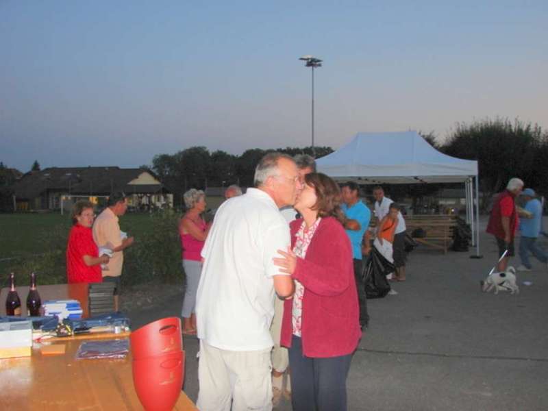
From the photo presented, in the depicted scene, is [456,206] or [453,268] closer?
[453,268]

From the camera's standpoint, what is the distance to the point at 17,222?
39344 mm

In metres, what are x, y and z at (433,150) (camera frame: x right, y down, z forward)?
(4.07, -1.41, 14.62)

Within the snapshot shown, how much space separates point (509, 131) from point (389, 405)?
4008 cm

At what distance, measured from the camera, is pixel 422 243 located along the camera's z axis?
15.9 m

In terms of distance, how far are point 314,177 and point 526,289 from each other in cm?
760

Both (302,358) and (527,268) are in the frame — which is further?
(527,268)

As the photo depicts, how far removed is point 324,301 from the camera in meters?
3.04

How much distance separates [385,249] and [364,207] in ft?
11.6

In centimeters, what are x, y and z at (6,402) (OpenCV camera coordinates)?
(-101, 74, 215)

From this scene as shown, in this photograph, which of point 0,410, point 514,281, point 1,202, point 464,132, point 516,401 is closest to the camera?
point 0,410

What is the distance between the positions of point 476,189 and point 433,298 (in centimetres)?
691

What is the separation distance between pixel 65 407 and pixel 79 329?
1.21 meters

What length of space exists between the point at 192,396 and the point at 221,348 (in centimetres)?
230

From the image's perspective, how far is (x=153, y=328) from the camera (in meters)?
2.08

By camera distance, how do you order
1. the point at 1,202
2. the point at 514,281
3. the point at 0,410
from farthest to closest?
1. the point at 1,202
2. the point at 514,281
3. the point at 0,410

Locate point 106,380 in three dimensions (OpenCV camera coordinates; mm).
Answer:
(-707, 739, 2412)

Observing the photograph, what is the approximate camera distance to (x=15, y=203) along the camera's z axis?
6875 centimetres

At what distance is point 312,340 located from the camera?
3.04 metres

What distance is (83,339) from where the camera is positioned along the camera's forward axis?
3.16 metres

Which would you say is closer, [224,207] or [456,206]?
[224,207]

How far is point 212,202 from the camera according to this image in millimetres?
44031

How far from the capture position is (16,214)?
59.7m
